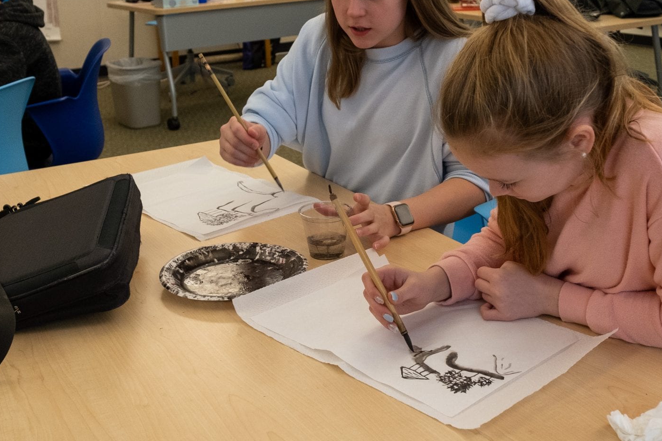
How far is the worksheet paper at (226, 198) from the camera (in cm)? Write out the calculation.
Edge pixels: (133, 174), (317, 199)
Physical size ≈ 34.6 cm
Size in the image = √((317 − 133)² + (199 − 174)²) = 186 px
Focal length ≈ 810 px
Distance from the camera = focal length × physical size ÷ size in the image = 810 × 34.6 ÷ 186 = 150.7 cm
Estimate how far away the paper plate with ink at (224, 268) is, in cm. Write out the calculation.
Edge pixels: (160, 270), (305, 270)
Physical size ≈ 21.4 cm
Size in the image = 305 − 160 = 145 px
Distance from the camera = focal length × physical size ÷ size in the image = 810 × 21.4 ÷ 145 = 119.5 cm
